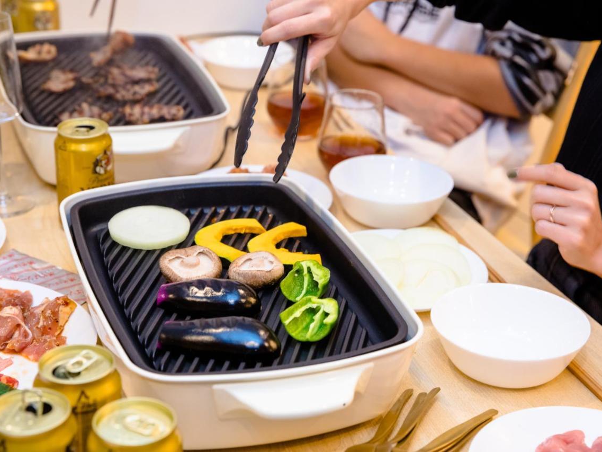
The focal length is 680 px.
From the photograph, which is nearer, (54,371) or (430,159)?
(54,371)

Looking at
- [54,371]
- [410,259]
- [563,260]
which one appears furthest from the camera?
[563,260]

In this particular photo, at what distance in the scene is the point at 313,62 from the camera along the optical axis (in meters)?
1.28

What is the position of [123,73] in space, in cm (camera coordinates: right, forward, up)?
(-47, 179, 40)

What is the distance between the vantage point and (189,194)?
128 cm

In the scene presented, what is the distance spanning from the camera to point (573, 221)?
1214 millimetres

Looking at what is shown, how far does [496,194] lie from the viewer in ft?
7.39

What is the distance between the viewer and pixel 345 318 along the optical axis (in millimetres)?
1024

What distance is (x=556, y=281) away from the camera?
160 centimetres

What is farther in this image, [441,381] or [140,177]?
[140,177]

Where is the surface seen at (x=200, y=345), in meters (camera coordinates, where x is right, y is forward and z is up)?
(-0.13, 0.89, -0.16)

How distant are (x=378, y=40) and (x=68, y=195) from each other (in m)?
1.31

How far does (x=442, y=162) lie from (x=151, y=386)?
65.0 inches

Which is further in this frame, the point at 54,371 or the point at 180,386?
the point at 180,386

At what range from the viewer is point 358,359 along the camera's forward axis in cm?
83

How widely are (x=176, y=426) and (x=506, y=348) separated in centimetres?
68

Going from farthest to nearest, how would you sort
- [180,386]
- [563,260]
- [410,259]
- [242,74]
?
[242,74]
[563,260]
[410,259]
[180,386]

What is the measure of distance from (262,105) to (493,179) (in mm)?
807

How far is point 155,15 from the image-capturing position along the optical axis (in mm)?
2506

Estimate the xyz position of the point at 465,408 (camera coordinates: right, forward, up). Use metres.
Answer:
(0.24, 1.01, -0.27)

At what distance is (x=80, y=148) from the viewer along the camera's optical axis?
1267mm

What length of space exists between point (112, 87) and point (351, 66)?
93 cm

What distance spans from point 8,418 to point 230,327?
35cm
